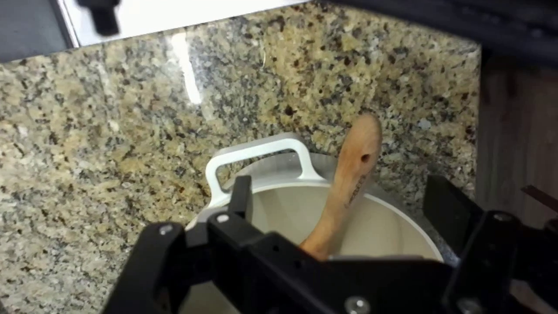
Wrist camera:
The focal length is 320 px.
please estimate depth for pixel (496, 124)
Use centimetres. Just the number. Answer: 118.9
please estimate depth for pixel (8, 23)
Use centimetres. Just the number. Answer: 35.7
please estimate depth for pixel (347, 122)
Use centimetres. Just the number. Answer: 32.7
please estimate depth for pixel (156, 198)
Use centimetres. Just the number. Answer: 36.5
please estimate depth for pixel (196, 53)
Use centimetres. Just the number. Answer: 30.8
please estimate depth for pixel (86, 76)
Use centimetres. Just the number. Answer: 31.8
